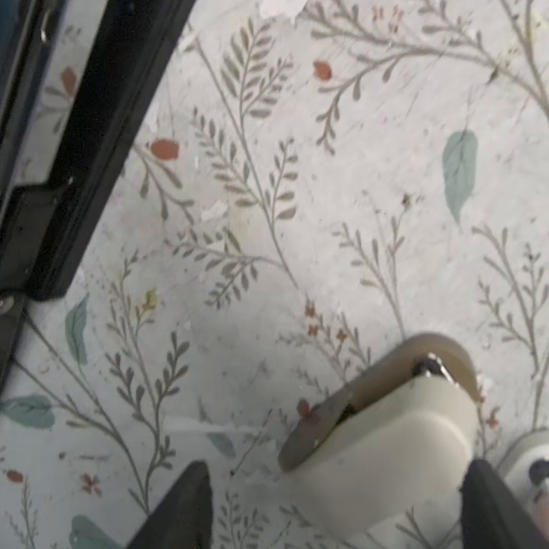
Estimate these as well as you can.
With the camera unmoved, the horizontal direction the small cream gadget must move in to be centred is left.
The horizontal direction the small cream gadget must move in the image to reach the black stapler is left.
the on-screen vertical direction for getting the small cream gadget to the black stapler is up
